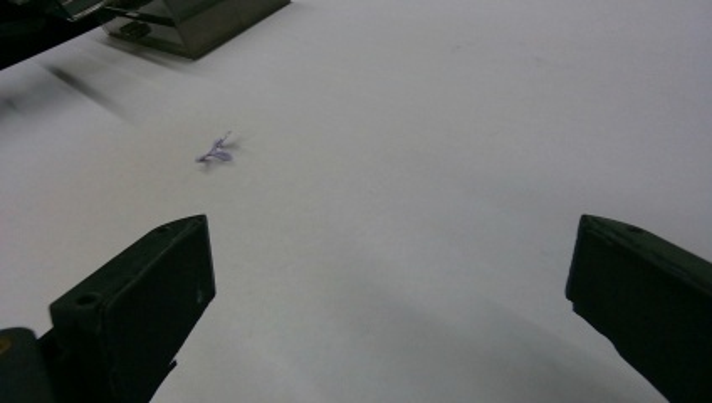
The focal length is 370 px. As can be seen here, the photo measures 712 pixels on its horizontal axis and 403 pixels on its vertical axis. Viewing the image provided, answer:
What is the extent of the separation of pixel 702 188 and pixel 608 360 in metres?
0.085

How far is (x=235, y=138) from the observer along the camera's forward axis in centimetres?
23.9

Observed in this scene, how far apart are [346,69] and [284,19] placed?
15.2 cm

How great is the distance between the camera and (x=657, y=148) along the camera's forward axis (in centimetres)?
15.9

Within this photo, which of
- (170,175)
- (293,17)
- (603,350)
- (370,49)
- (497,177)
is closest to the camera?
(603,350)

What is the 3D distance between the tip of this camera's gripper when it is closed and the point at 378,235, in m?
0.048

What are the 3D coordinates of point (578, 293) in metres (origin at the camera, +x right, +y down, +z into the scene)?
(0.051, 0.021, 0.084)

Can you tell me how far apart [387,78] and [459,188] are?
0.117m

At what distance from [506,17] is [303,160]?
196 mm

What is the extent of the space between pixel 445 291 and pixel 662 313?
0.076m

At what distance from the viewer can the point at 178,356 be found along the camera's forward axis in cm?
13.9

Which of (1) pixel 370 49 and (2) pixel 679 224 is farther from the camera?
(1) pixel 370 49

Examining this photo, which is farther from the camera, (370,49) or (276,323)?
(370,49)

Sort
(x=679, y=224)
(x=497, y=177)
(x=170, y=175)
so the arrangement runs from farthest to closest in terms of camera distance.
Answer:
(x=170, y=175), (x=497, y=177), (x=679, y=224)

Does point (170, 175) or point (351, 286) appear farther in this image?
point (170, 175)

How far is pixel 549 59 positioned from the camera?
223 millimetres

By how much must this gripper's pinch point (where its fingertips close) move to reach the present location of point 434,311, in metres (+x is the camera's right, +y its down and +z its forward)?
(0.019, 0.033, 0.019)

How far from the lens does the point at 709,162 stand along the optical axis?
0.487 ft

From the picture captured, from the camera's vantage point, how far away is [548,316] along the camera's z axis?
0.398 ft

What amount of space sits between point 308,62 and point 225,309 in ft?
0.696

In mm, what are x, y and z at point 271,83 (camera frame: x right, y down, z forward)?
(-65, -91, 282)

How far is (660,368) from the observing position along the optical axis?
0.216 feet

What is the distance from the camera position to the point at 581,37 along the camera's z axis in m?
0.232

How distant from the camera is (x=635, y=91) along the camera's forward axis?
187 mm

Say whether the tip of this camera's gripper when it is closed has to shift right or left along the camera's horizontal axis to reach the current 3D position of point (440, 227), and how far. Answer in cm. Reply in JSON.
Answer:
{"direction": "right", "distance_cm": 2.8}

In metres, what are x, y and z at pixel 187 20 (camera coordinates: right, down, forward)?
(-0.152, -0.163, 0.327)

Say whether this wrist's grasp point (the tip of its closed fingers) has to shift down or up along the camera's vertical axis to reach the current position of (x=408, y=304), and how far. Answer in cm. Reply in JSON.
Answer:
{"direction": "down", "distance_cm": 3.2}
